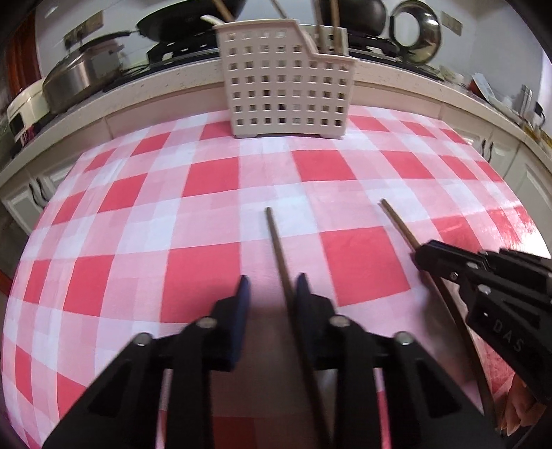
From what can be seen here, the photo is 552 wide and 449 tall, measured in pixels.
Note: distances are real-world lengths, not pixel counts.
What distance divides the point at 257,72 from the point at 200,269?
0.202 meters

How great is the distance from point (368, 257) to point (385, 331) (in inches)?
2.11

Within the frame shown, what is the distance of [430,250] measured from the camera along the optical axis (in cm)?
12.0

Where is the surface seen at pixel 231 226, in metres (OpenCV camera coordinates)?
(-0.034, 0.001, 0.163)

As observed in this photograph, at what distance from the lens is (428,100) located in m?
0.323

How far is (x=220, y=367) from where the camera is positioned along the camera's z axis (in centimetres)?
6.3

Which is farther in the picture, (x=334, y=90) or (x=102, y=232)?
(x=334, y=90)

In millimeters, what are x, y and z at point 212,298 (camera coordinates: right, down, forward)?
(-40, 46, 126)

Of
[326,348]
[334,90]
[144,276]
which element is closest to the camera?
[326,348]

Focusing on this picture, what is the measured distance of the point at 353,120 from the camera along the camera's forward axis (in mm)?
299

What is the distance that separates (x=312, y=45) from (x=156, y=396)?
27.9 cm

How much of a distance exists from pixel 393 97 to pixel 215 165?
14.46 inches

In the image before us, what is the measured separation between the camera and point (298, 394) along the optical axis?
88 millimetres

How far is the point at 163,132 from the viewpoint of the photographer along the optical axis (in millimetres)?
296

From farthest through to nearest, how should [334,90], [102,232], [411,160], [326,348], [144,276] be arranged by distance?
[411,160]
[334,90]
[102,232]
[144,276]
[326,348]

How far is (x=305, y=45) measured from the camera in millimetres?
163

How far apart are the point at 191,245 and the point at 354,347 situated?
130 millimetres

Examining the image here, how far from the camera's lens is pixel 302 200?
17.9 cm

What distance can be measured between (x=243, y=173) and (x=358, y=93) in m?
0.289

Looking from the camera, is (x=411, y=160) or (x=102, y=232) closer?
(x=102, y=232)

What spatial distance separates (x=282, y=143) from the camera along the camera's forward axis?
24.4 cm

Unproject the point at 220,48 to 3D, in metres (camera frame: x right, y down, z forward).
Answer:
(-0.057, -0.184, 0.166)

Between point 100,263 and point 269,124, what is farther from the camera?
point 269,124
